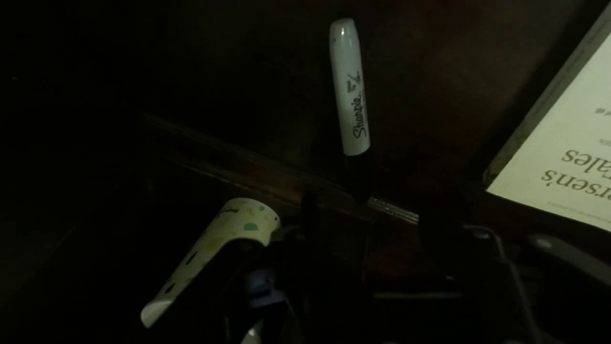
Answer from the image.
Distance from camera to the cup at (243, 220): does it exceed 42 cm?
No.
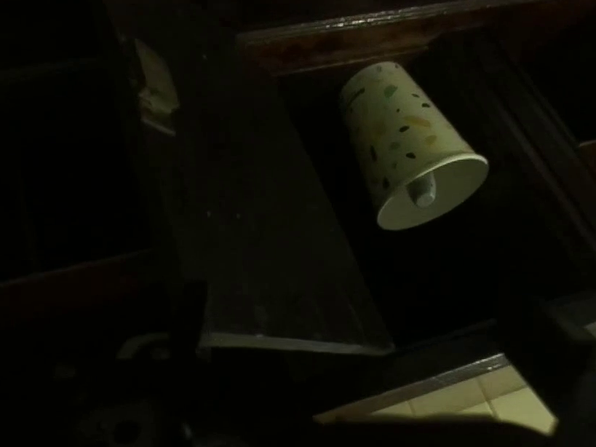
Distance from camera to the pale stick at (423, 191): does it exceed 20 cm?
Yes.
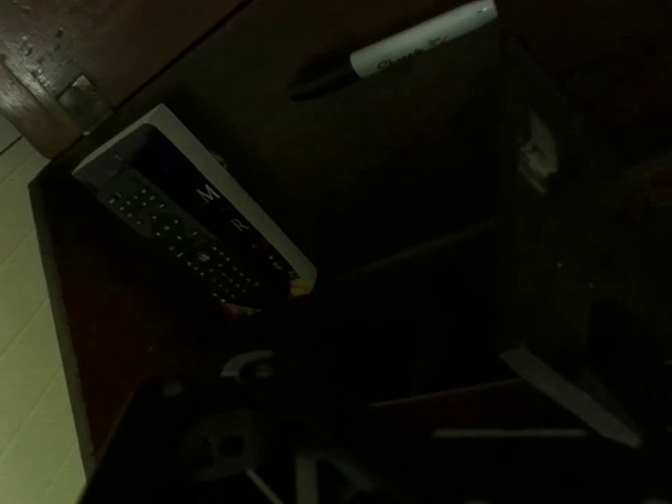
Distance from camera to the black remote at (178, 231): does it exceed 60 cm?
No.
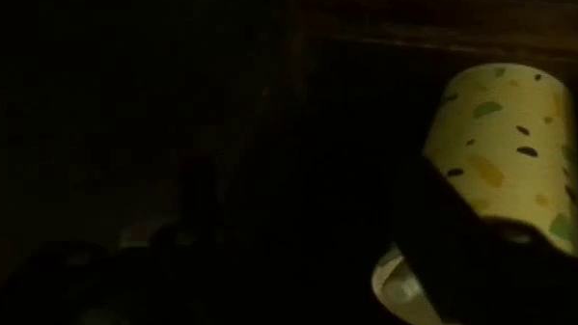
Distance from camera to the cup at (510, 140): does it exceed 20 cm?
Yes.
